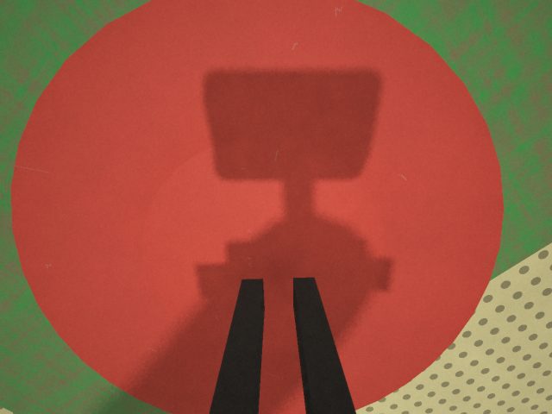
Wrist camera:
<question>In this wrist-cam shot, is the plate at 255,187 on the left or the right side of the fingers? Return JSON.</question>
<answer>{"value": "left"}</answer>
<question>Measure the gap from the fingertips to the surface at 345,92. (in cm) Return JSON.</question>
<answer>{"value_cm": 8.8}</answer>
<question>Which way should I jog the tool to line it up with the surface at 335,219, left or right? Return JSON.</question>
<answer>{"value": "right"}</answer>
